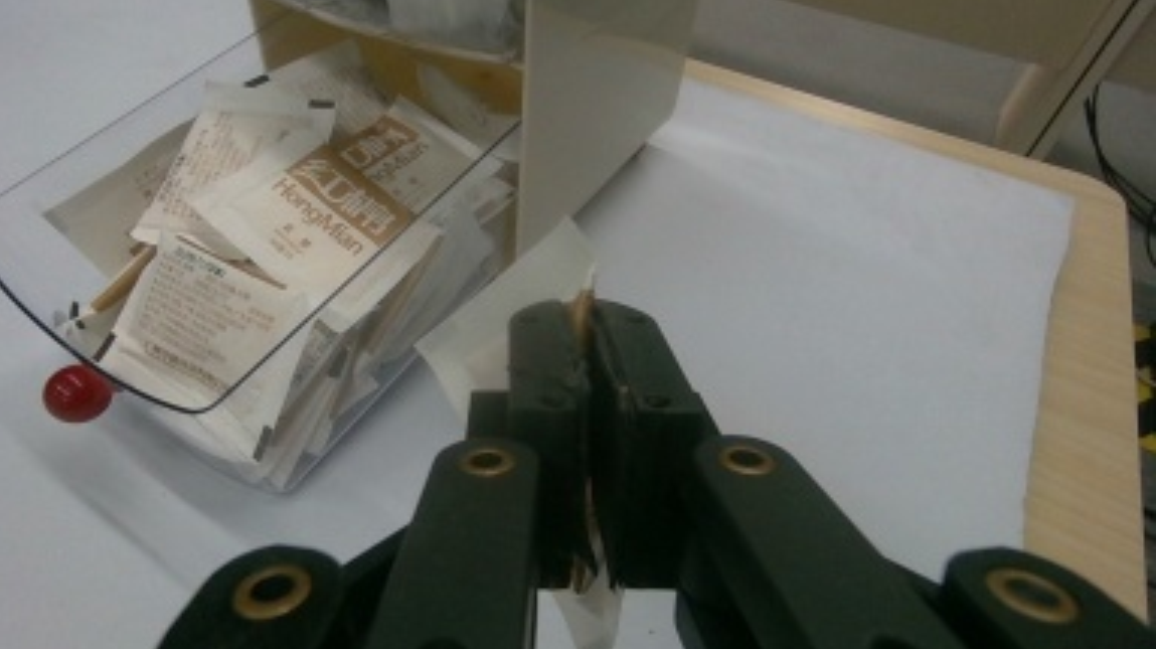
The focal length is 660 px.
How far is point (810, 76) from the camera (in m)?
1.754
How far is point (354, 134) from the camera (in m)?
0.241
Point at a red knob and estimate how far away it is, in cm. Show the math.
Location: (76, 390)
Opposite edges: (55, 373), (97, 416)
Apparent size = √((97 − 55)² + (416 − 373)²) = 60 px
Actual size ≈ 1.7 cm
Distance = focal length × actual size / apparent size = 660 × 1.7 / 60 = 18.7 cm
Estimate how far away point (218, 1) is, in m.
0.474
